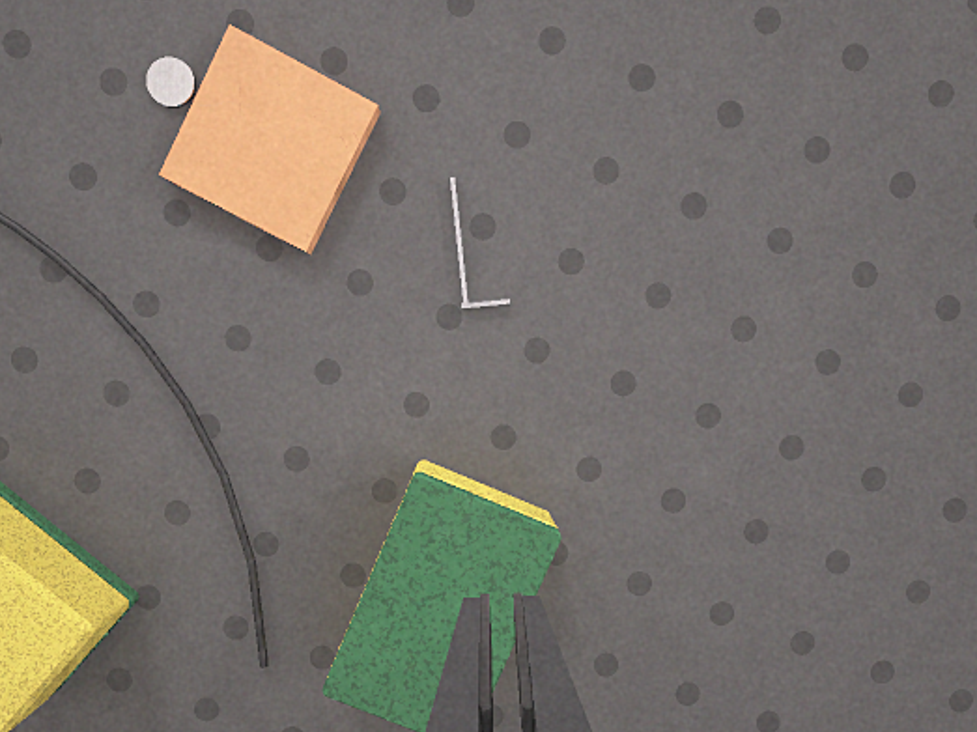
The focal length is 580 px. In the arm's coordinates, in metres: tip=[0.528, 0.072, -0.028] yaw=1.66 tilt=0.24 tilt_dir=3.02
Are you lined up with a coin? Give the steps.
Coin: pixel (170, 83)
Where the gripper would land: (489, 535)
Gap right in the picture ~ -0.110 m
Gap up in the picture ~ 0.173 m
Picture right, in the arm's axes = (cos(yaw), sin(yaw)) = (cos(1.66), sin(1.66)) = (-0.089, 0.996)
Picture up, in the arm's axes = (-sin(yaw), cos(yaw)) = (-0.996, -0.089)
Move = gap right * picture right + gap up * picture up = -0.110 * (-0.089, 0.996) + 0.173 * (-0.996, -0.089) = (-0.163, -0.125) m
Target = tip + move = (0.528, 0.072) + (-0.163, -0.125) = (0.365, -0.053) m
Distance to move = sqrt((-0.163)**2 + (-0.125)**2) = 0.205 m
Lined up (within 0.02 m)? 0.205 >= 0.02, so no
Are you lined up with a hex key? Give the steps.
Hex key: pixel (462, 256)
Where the gripper would land: (489, 535)
Gap right in the picture ~ -0.004 m
Gap up in the picture ~ 0.104 m
Picture right, in the arm's axes = (cos(yaw), sin(yaw)) = (cos(1.66), sin(1.66)) = (-0.089, 0.996)
Picture up, in the arm's axes = (-sin(yaw), cos(yaw)) = (-0.996, -0.089)
Move = gap right * picture right + gap up * picture up = -0.004 * (-0.089, 0.996) + 0.104 * (-0.996, -0.089) = (-0.103, -0.013) m
Target = tip + move = (0.528, 0.072) + (-0.103, -0.013) = (0.425, 0.059) m
Distance to move = sqrt((-0.103)**2 + (-0.013)**2) = 0.104 m
Lined up (within 0.02 m)? 0.104 >= 0.02, so no
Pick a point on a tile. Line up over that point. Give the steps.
Tile: pixel (269, 140)
Where the gripper would land: (489, 535)
Gap right in the picture ~ -0.073 m
Gap up in the picture ~ 0.149 m
Picture right, in the arm's axes = (cos(yaw), sin(yaw)) = (cos(1.66), sin(1.66)) = (-0.089, 0.996)
Picture up, in the arm's axes = (-sin(yaw), cos(yaw)) = (-0.996, -0.089)
Move = gap right * picture right + gap up * picture up = -0.073 * (-0.089, 0.996) + 0.149 * (-0.996, -0.089) = (-0.142, -0.086) m
Target = tip + move = (0.528, 0.072) + (-0.142, -0.086) = (0.386, -0.014) m
Distance to move = sqrt((-0.142)**2 + (-0.086)**2) = 0.166 m
Already lined up (within 0.02 m)? 0.166 >= 0.02, so no
